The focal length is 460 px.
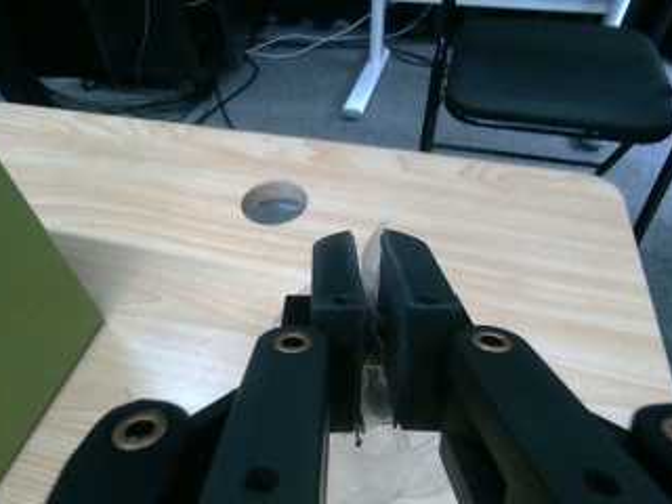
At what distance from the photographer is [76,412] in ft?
0.76

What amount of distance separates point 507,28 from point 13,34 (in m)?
1.28

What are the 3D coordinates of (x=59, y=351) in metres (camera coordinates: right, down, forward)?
(-0.146, 0.053, 0.235)

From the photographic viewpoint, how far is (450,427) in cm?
7.6

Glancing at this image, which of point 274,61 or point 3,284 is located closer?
point 3,284

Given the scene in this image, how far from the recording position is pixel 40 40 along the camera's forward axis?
129.9 centimetres

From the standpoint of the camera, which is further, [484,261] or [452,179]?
[452,179]

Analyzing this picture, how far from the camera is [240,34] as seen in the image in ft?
5.23

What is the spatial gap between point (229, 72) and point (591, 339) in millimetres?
1719

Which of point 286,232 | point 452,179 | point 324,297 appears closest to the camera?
point 324,297

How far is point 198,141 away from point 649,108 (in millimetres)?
694

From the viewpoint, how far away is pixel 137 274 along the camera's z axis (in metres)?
0.29

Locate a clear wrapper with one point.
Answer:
(372, 253)

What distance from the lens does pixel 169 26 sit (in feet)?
4.38

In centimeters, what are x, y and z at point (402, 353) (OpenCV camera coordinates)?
(1.1, 1.8, 8.0)

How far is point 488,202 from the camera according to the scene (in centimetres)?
33.5

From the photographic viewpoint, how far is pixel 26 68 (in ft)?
4.23

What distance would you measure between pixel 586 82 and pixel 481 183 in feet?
1.85
